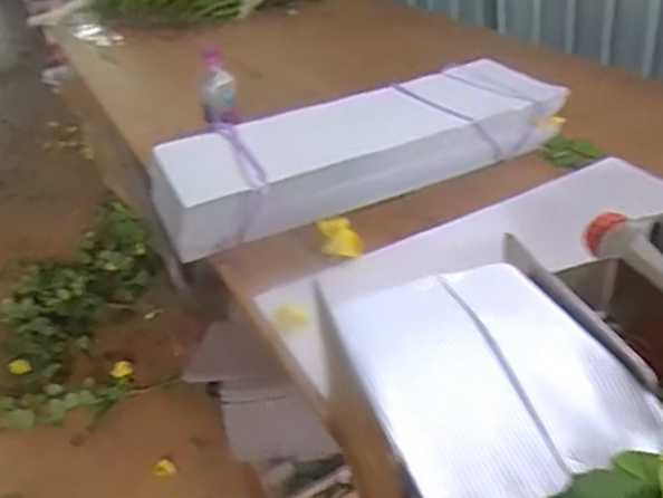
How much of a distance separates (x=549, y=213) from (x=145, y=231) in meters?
2.063

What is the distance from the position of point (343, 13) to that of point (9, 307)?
1.597m

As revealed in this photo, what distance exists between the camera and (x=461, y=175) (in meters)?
0.995

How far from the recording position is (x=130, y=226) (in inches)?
101.01

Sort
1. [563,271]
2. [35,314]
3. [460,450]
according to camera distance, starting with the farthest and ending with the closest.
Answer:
[35,314] > [563,271] > [460,450]

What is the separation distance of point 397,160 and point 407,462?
0.583 metres

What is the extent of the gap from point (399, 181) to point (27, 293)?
1848 mm

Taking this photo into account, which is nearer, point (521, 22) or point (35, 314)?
point (521, 22)

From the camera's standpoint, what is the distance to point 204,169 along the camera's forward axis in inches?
39.43

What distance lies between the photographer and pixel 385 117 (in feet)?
3.112

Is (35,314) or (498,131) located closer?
(498,131)

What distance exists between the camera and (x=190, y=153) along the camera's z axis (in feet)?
3.194

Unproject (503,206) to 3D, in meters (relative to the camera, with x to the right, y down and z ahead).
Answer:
(0.228, -0.057, 0.881)

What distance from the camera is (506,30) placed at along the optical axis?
170.5 centimetres

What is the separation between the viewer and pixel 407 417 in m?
0.419

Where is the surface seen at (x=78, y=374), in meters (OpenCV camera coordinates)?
(-0.828, 0.411, 2.179)

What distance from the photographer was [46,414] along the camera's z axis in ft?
6.577

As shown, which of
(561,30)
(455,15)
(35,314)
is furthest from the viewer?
(35,314)

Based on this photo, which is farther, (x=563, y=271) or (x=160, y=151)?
(x=160, y=151)

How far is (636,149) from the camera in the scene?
1.024 m

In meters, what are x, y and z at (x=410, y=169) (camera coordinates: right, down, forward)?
(0.112, -0.114, 0.948)

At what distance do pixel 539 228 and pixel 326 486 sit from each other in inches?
23.66

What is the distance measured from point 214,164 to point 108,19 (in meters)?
1.001
